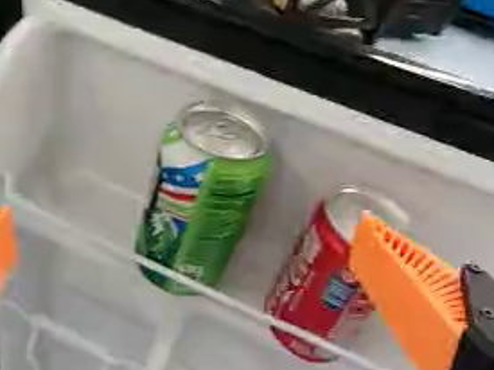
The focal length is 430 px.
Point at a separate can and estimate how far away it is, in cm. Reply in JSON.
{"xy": [212, 167], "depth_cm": 22.3}
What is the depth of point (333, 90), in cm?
23.8
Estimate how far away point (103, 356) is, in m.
0.360
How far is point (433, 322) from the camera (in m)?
0.125
